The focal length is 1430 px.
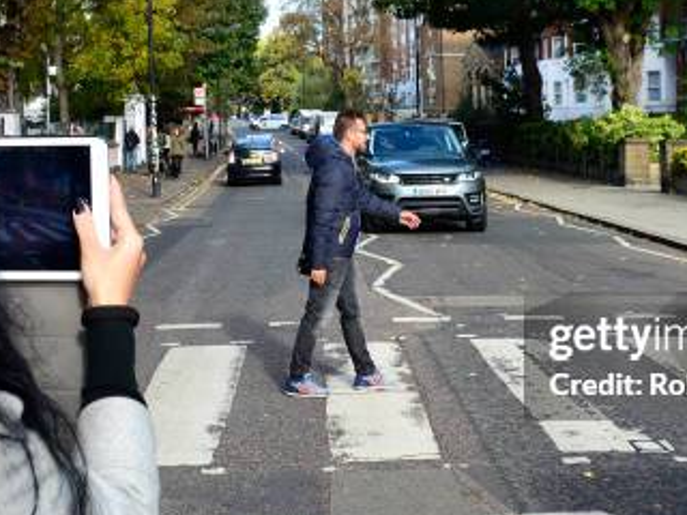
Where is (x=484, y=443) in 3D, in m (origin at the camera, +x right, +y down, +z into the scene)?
(0.75, 0.99, 7.61)

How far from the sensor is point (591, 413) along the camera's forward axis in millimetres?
8400

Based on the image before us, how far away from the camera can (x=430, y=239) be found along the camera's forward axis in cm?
2221

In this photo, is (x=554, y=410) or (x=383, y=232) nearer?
(x=554, y=410)

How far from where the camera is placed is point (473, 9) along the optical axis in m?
51.0

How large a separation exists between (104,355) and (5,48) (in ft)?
92.5

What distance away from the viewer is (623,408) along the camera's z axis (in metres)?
8.53

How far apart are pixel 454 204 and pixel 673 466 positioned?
16.2 m

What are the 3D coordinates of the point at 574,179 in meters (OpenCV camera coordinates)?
(6.74, -2.29, 41.58)

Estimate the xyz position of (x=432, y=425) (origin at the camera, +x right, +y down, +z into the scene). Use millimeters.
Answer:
(505, 952, 8114)

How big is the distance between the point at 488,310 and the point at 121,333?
11.4 m

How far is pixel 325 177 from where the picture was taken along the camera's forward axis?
928cm

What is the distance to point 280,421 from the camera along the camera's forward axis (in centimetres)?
837

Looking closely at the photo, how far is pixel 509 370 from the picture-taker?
992 centimetres

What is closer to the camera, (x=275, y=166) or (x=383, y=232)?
(x=383, y=232)

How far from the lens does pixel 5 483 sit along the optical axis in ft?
5.69

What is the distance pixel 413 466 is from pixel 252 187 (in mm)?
37062

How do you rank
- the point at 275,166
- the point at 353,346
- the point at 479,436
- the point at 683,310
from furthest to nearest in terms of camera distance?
the point at 275,166 → the point at 683,310 → the point at 353,346 → the point at 479,436

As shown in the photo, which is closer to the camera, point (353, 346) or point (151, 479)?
point (151, 479)

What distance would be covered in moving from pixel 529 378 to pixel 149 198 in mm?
26512

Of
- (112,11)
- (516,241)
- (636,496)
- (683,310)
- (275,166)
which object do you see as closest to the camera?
(636,496)

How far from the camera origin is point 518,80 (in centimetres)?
5975

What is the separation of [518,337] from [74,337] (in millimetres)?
7839
